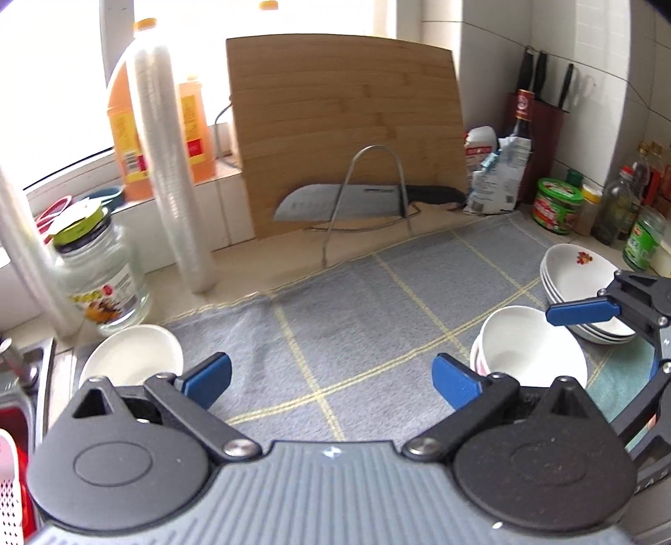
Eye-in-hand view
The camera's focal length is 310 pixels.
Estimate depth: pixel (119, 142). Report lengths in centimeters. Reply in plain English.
Looks like 30.2 cm.
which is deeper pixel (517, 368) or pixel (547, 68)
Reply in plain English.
My answer is pixel (547, 68).
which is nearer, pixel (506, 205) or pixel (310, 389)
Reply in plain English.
The closer one is pixel (310, 389).
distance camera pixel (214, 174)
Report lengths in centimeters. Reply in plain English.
40.2 cm.
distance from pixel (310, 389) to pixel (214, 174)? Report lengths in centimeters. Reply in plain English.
31.6 cm or so.
